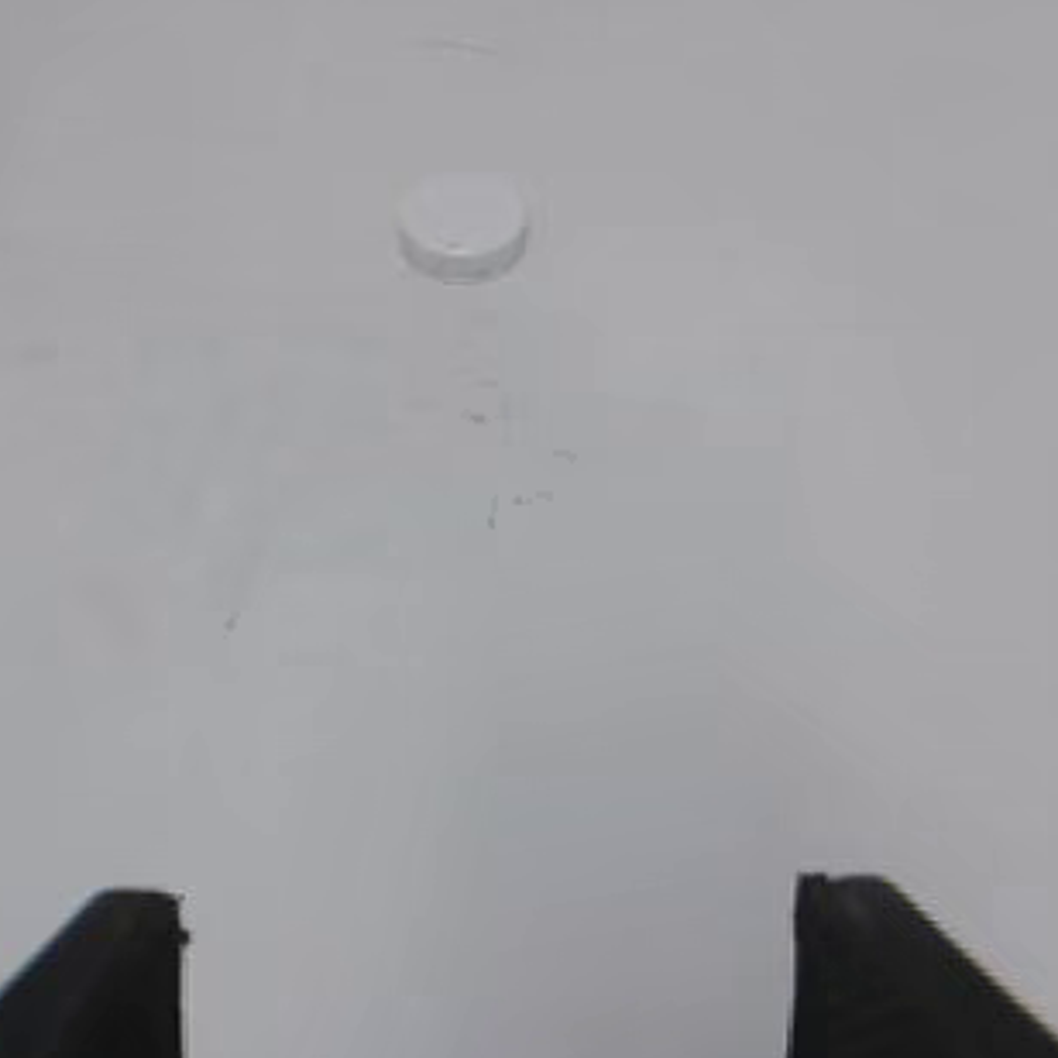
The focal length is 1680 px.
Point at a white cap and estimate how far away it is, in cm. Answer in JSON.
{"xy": [465, 224], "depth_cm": 52.7}
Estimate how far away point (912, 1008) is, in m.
0.097
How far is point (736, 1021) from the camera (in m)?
0.375
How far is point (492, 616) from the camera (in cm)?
44.1
